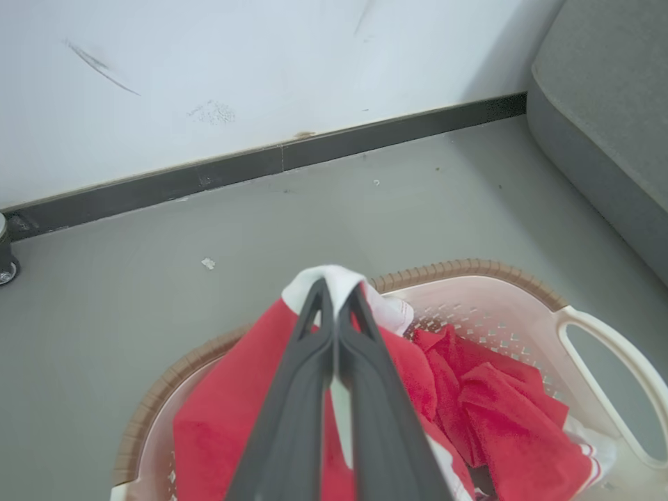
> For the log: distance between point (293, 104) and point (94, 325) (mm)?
My estimate is 333 mm.
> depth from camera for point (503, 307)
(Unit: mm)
Close to 255 mm.
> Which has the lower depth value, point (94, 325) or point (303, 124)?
The closer one is point (94, 325).
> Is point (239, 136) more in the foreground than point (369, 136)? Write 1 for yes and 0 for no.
1
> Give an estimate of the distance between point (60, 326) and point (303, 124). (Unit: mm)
roughly 360 mm
